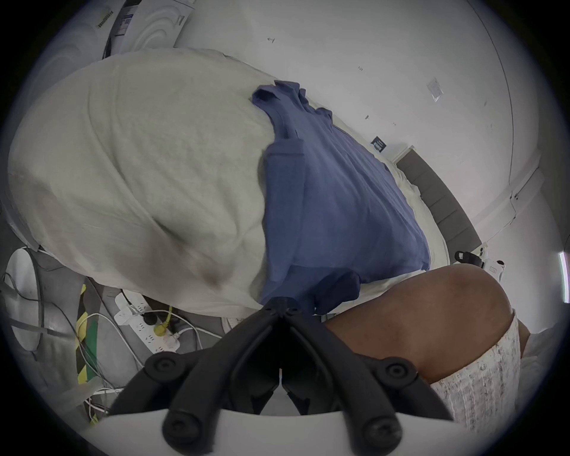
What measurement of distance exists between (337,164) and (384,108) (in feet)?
4.666

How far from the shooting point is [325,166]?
0.731 ft

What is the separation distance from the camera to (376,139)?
1.299 metres

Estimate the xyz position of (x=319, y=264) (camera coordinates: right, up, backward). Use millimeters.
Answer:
(45, -48, -219)

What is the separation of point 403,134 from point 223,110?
1.791m

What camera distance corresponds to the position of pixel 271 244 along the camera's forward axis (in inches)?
6.85

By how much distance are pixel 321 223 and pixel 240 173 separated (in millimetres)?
108

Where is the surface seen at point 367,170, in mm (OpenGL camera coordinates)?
(207, 146, -374)

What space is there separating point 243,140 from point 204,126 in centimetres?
4.6

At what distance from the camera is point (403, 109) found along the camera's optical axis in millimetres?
1006

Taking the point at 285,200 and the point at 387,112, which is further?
the point at 387,112

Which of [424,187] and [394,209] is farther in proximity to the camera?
[424,187]

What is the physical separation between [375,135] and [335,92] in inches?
22.58

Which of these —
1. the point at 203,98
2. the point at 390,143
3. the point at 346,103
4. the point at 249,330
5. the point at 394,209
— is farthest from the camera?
the point at 390,143

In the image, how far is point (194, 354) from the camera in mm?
51

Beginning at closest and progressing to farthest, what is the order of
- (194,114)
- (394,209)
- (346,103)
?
1. (194,114)
2. (394,209)
3. (346,103)

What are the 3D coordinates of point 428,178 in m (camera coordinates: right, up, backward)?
(1.224, 0.427, -1.056)

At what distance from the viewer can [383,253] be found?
0.902 ft

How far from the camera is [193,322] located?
391 mm

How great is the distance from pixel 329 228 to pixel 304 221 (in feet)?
0.134

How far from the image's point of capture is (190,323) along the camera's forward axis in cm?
38.2

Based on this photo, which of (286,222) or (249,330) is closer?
(249,330)

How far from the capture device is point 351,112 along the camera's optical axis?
43.08 inches
